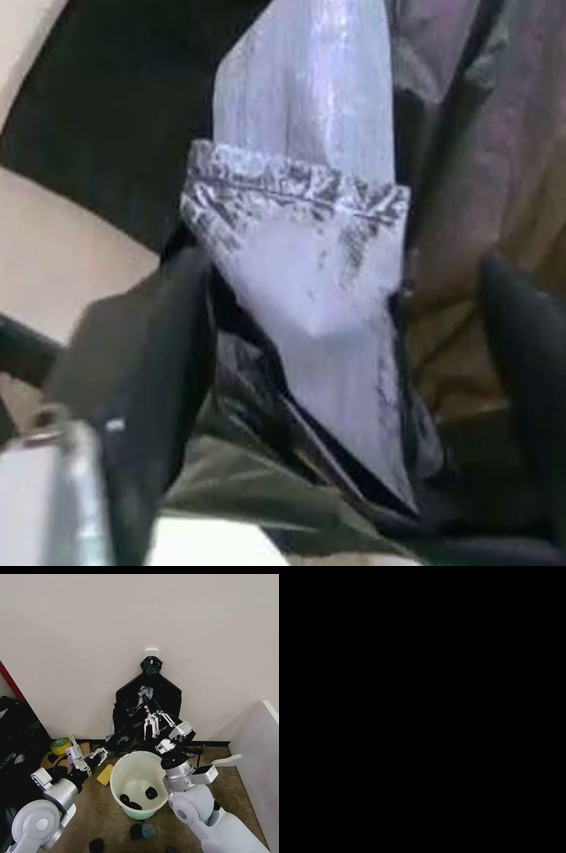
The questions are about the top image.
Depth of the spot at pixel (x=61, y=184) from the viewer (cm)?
I'd estimate 40.2 centimetres.
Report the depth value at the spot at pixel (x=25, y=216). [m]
The spot at pixel (x=25, y=216) sits about 0.460 metres away.
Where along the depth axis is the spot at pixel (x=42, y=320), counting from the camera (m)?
It's 0.529 metres away.
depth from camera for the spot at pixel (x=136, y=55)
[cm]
I'd estimate 36.1 centimetres.
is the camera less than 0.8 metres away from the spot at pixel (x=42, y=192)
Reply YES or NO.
YES
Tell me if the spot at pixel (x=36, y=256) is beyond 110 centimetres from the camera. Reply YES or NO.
NO
